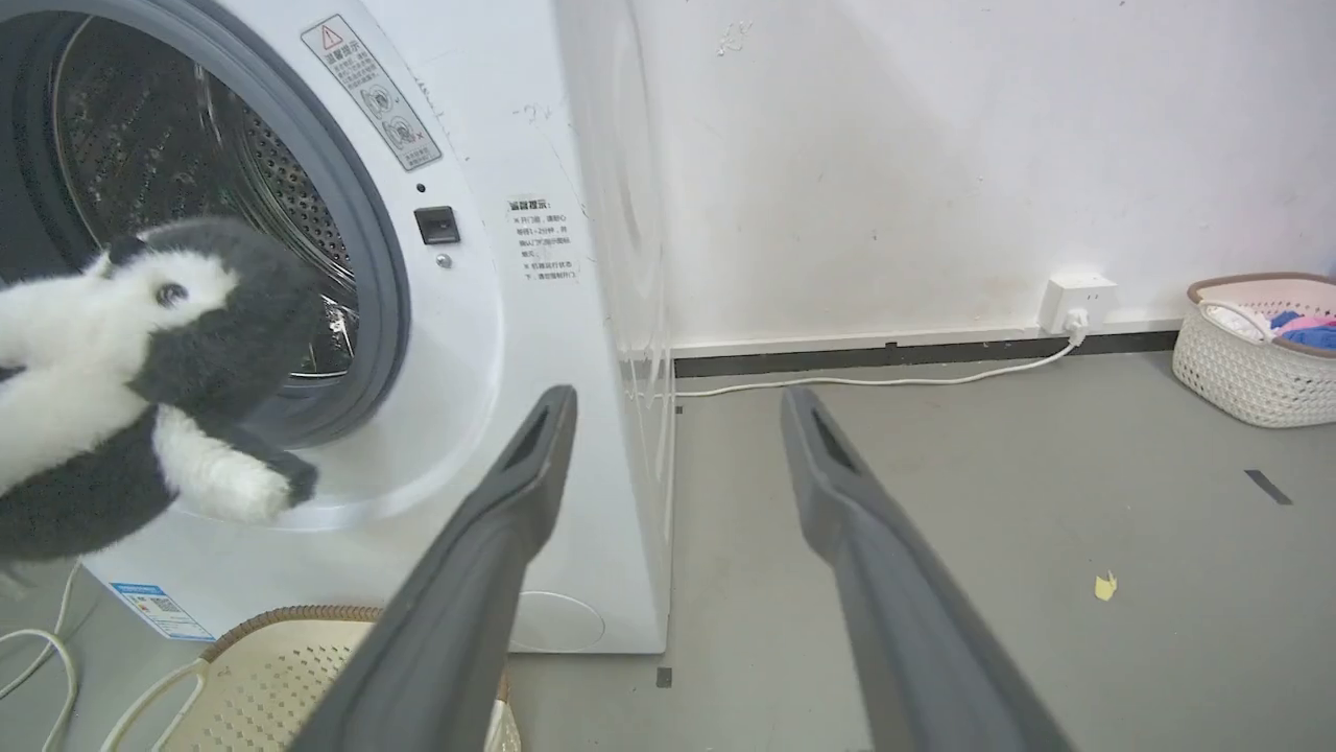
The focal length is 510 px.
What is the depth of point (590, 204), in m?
0.275
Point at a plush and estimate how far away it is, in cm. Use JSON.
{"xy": [105, 346], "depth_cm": 23.4}
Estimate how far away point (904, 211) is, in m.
0.791
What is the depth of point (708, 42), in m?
0.690
